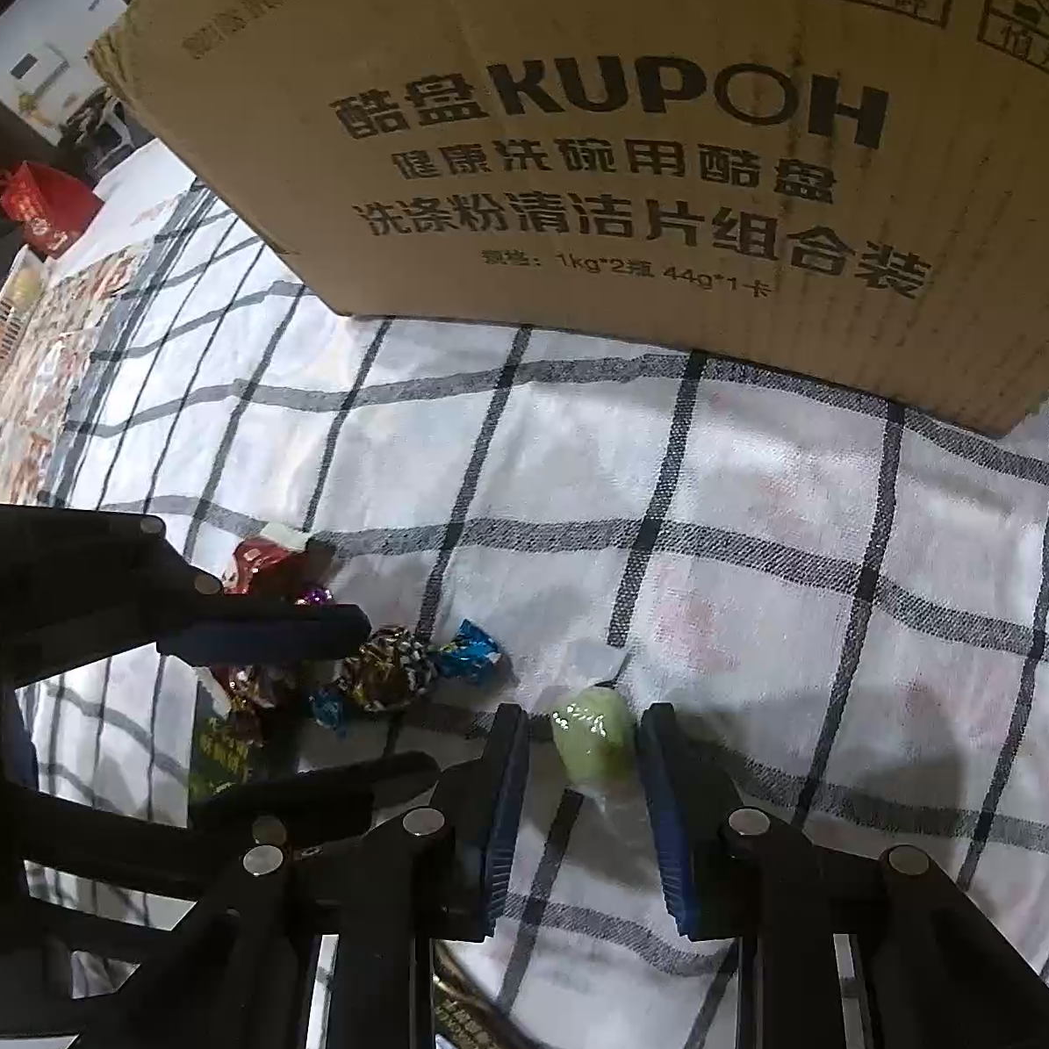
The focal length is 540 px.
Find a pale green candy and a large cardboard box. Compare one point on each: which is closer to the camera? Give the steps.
Pale green candy: pixel (592, 723), depth ≈ 12.6 cm
Large cardboard box: pixel (915, 185), depth ≈ 5.9 cm
Depths: 5.9 < 12.6
Closer: large cardboard box
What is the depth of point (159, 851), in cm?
6.4
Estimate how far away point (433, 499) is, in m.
0.157
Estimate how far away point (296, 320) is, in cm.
18.9
